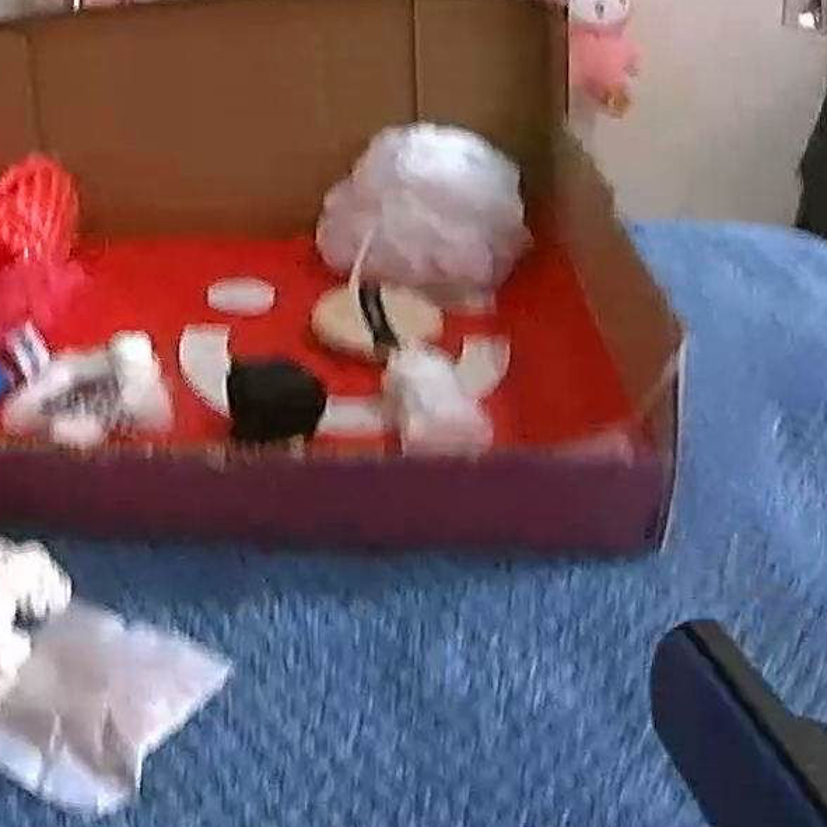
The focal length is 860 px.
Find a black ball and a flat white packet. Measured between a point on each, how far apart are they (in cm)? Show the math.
Black ball: at (276, 396), depth ~ 26.7 cm
Flat white packet: at (90, 707), depth ~ 18.4 cm
Offset across the image ~ 8.2 cm
Depth offset = 26.7 - 18.4 = 8.3 cm
Straight-line distance = sqrt(offset across the image**2 + depth offset**2) = sqrt(8.2**2 + 8.3**2) = 11.7 cm
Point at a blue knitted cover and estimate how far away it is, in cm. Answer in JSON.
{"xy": [431, 812], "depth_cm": 16.6}
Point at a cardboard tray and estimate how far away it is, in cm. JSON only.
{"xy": [153, 482], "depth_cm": 22.9}
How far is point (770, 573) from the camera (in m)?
0.217
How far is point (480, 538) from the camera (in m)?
0.232
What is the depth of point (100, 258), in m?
0.454
